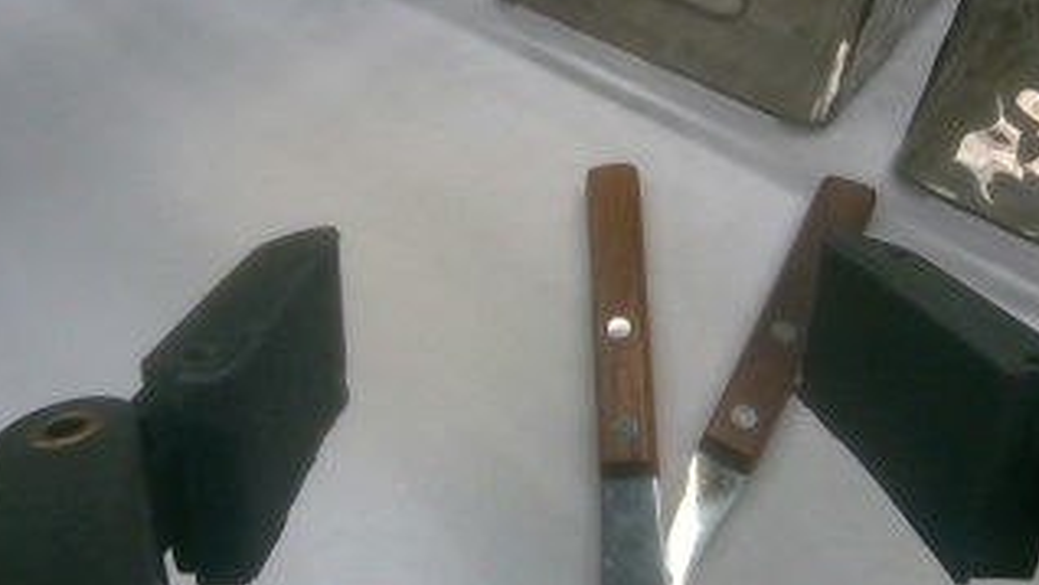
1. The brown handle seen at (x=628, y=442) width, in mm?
14mm.
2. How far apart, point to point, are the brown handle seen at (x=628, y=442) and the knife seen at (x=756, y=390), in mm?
34mm.
